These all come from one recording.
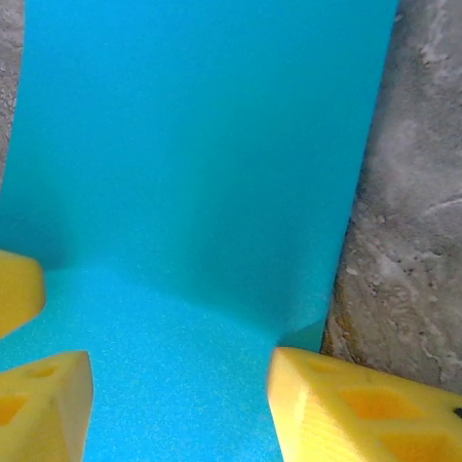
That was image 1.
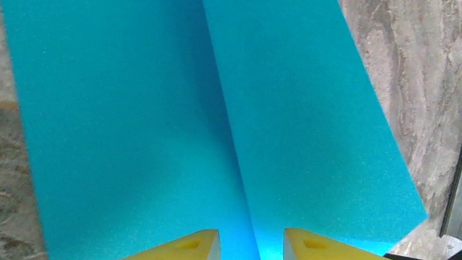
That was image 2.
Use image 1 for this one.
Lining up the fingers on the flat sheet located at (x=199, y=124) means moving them zero centimetres to the right and five centimetres up.
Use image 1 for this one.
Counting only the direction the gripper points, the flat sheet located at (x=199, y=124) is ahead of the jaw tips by two centimetres.
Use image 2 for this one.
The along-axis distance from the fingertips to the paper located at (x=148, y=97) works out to two centimetres.
